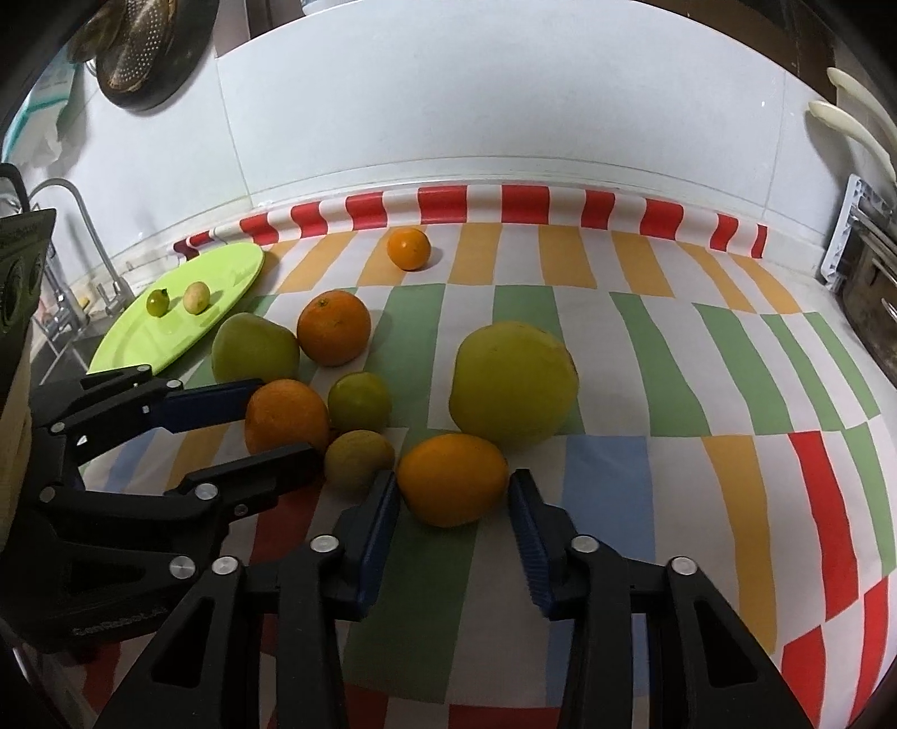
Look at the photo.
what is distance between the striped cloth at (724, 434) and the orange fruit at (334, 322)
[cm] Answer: I get 20.5 cm.
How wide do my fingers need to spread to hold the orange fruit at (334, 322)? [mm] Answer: Close to 40 mm.
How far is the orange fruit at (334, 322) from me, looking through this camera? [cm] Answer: Roughly 16.4 cm from the viewpoint.
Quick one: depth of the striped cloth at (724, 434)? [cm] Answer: Maybe 13.3 cm.
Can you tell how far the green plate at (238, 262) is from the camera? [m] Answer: Around 0.277 m.
